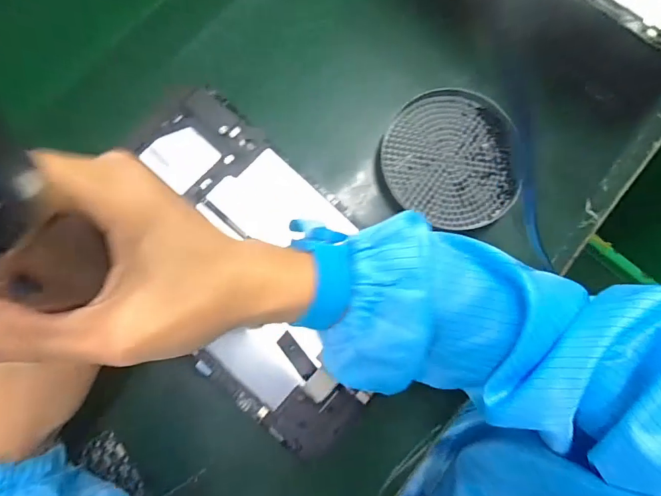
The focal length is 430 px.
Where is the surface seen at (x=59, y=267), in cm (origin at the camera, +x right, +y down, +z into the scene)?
(-10.1, 0.7, 16.3)

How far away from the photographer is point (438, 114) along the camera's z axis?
1.136 ft

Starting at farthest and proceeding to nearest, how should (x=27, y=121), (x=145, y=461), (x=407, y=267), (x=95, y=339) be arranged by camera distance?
1. (x=27, y=121)
2. (x=145, y=461)
3. (x=407, y=267)
4. (x=95, y=339)

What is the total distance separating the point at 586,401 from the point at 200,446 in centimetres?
25.4

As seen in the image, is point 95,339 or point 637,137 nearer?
point 95,339

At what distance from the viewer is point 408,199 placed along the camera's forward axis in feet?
1.101

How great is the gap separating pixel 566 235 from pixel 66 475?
383 millimetres

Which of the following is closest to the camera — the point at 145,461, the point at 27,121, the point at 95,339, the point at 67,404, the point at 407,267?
the point at 95,339

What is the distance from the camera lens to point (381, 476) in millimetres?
318

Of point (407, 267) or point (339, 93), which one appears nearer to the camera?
point (407, 267)

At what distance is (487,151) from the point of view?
344 mm

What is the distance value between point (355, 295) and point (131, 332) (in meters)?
0.098

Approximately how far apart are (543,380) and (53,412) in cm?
26.7

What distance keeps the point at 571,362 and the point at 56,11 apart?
45.6 centimetres

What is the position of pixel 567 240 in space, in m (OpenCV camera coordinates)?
(0.192, -0.006, 0.341)

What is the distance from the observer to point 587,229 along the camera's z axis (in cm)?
34.3

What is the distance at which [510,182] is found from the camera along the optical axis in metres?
0.340

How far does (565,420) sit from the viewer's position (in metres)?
0.234

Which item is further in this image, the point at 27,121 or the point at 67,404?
the point at 27,121

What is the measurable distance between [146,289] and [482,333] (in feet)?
0.581

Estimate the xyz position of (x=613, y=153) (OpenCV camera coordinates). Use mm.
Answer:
(243, -81, 359)

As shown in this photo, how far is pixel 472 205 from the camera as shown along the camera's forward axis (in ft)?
1.111

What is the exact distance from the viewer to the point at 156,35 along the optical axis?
35.3 centimetres
